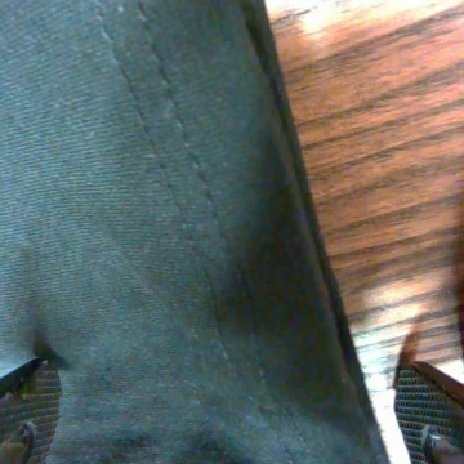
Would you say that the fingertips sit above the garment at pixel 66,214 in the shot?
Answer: no
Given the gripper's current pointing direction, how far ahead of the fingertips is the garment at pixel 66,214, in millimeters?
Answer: 10
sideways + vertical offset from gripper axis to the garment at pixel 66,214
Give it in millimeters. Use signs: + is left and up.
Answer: [+34, +37]
